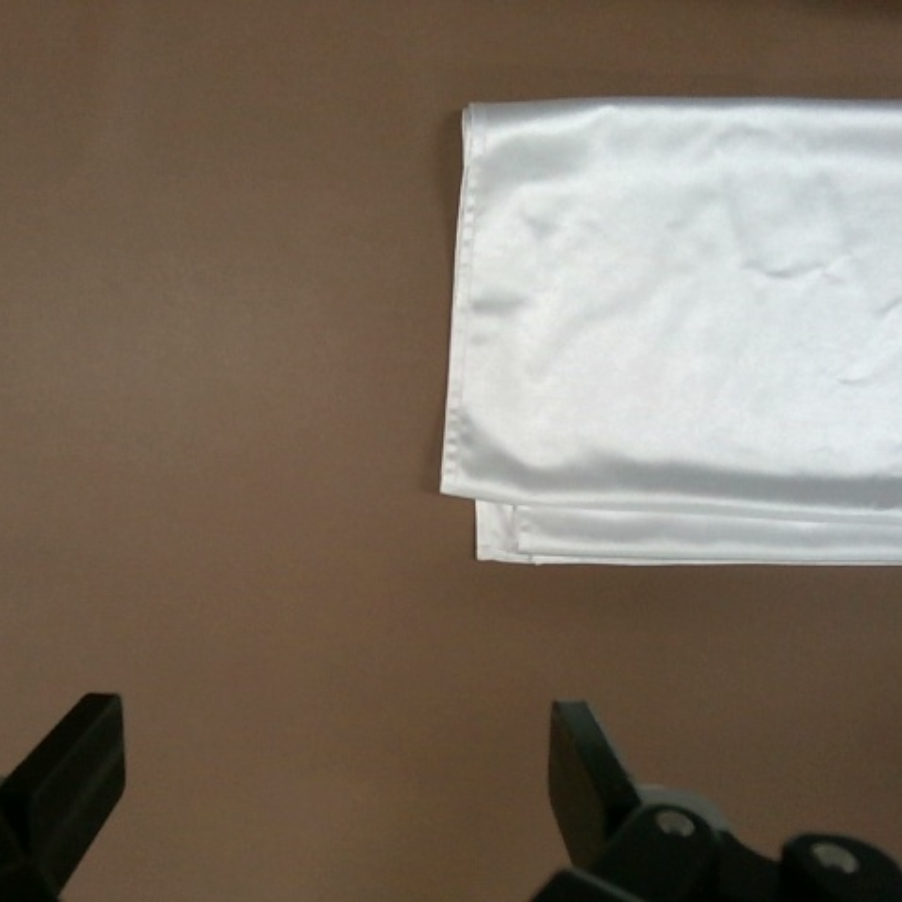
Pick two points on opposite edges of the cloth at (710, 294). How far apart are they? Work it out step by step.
True size: about 35.9 cm
Endpoints: (710, 100), (710, 562)
Size in the image = 562 - 100 = 462 px
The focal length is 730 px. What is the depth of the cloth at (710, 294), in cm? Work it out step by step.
Distance from the camera = focal length * true size / size in the image = 730 * 35.9 / 462 = 56.7 cm
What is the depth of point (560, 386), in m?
0.580
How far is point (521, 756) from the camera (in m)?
0.610
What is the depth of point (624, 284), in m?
0.573
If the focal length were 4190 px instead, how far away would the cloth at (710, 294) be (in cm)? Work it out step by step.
Distance from the camera = focal length * true size / size in the image = 4190 * 35.9 / 462 = 325.6 cm
